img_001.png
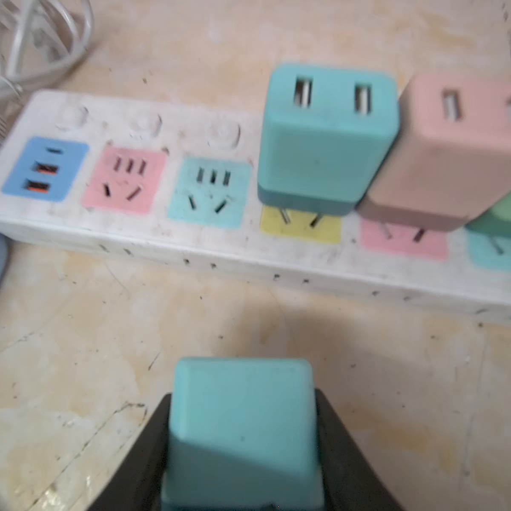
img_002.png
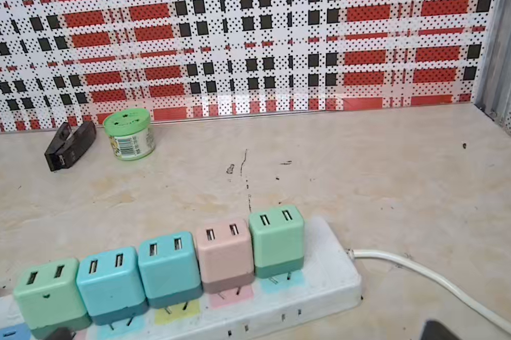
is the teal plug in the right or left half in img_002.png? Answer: left
